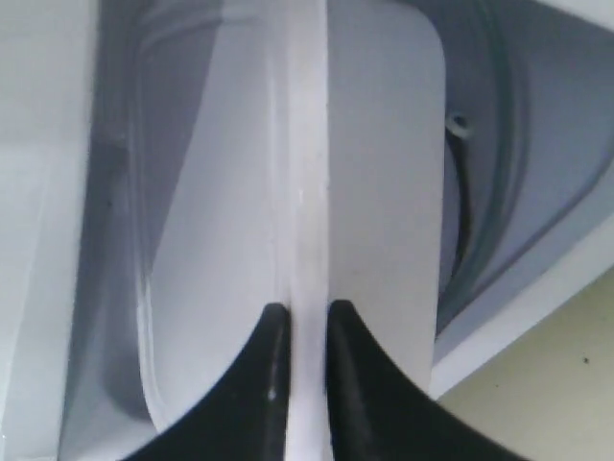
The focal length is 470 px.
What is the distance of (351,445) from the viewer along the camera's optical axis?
0.08m

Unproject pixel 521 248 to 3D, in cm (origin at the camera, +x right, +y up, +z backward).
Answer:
(9.2, -1.6, -20.4)

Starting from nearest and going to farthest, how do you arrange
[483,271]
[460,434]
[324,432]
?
[460,434] < [324,432] < [483,271]

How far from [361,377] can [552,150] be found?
0.501 feet

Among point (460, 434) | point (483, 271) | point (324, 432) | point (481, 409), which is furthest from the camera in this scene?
point (481, 409)

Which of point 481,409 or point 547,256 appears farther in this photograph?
point 481,409

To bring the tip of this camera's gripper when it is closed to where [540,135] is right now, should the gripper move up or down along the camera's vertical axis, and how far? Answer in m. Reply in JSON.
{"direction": "up", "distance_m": 0.063}

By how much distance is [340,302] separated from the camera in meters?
0.12

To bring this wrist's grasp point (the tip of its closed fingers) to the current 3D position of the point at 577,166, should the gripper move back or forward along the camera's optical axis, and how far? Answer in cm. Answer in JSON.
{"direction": "forward", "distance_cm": 6.4}

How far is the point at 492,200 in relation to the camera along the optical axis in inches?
8.57

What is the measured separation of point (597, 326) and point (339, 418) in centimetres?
18.7

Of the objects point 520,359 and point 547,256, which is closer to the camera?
point 547,256

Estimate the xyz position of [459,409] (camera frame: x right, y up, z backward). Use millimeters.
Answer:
(95, -124, -296)

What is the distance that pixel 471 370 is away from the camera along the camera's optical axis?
0.825ft

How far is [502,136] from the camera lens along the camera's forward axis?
0.21 meters

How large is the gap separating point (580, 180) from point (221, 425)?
170mm

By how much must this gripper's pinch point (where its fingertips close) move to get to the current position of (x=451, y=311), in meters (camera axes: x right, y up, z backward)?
(0.073, -0.018, -0.114)

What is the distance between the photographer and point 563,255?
0.611 feet

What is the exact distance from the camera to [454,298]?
0.24 metres

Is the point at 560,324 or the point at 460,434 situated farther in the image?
the point at 560,324

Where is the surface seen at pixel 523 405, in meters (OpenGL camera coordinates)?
(0.116, -0.104, -0.256)

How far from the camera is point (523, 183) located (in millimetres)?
205

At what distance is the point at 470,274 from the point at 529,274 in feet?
0.11

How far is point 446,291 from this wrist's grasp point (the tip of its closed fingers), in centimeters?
14.2

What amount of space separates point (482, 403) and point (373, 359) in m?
0.23

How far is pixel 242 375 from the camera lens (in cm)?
8.2

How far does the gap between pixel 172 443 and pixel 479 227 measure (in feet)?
0.63
